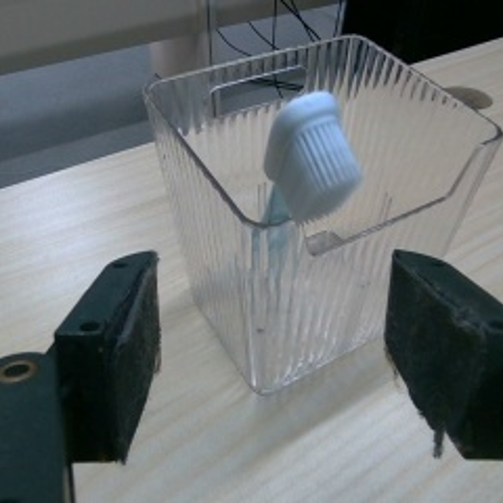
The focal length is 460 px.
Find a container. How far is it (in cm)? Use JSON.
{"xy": [290, 279], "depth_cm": 15.1}
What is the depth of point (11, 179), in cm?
151.2
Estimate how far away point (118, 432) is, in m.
0.073
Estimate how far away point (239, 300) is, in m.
0.166
